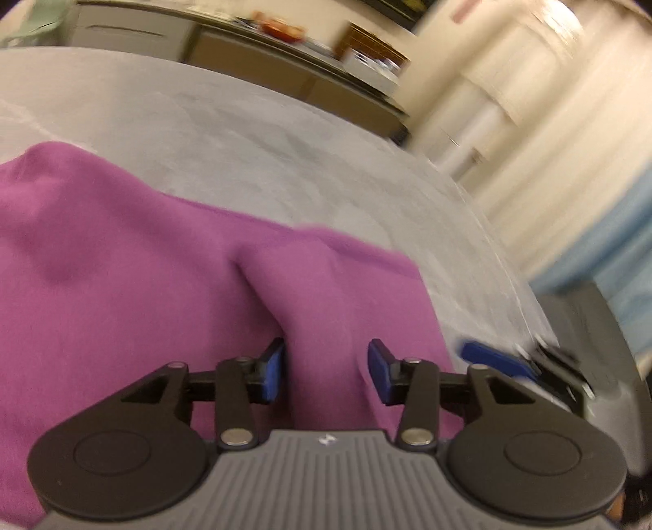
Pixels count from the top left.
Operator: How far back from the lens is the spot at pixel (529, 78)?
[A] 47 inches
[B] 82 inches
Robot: A
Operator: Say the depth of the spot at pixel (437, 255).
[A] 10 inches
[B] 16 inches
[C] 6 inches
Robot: B
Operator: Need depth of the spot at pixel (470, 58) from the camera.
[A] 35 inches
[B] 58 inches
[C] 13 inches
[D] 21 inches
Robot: B
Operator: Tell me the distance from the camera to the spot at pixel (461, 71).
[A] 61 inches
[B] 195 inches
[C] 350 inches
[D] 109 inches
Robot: A
